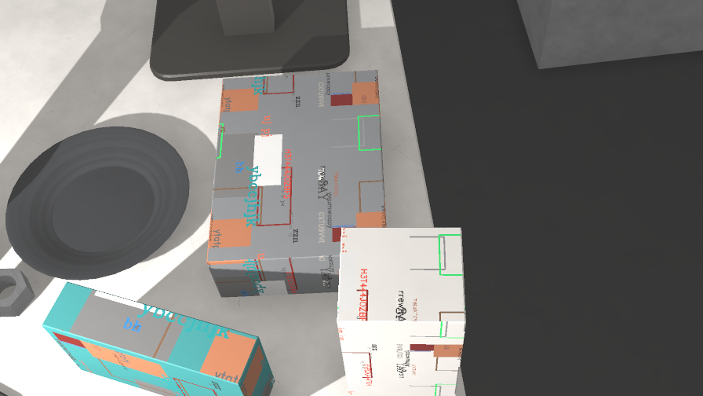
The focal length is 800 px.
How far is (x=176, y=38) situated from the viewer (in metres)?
0.89

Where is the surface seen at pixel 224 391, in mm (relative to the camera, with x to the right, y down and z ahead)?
(-95, 145, 602)

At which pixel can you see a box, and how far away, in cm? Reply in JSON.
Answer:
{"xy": [401, 309], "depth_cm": 47.5}

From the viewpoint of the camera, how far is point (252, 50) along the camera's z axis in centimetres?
87.4

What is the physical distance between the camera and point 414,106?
200.5cm

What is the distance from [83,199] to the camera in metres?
0.78

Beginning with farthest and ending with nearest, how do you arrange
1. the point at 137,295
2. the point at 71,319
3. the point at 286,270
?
the point at 137,295 > the point at 286,270 > the point at 71,319

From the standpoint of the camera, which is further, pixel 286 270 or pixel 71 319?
pixel 286 270

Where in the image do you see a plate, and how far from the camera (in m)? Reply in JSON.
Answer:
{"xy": [97, 203], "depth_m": 0.780}

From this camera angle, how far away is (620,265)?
1.73m

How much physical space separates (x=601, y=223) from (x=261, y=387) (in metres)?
1.31

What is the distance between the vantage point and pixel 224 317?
0.71m

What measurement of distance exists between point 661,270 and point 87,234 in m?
1.33

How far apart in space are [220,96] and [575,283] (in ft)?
3.59

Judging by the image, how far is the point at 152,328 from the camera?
1.985 feet

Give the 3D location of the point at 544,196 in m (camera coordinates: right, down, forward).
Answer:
(0.443, -0.003, 1.834)

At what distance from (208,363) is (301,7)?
0.47 meters

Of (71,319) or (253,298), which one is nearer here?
(71,319)

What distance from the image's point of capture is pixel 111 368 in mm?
653
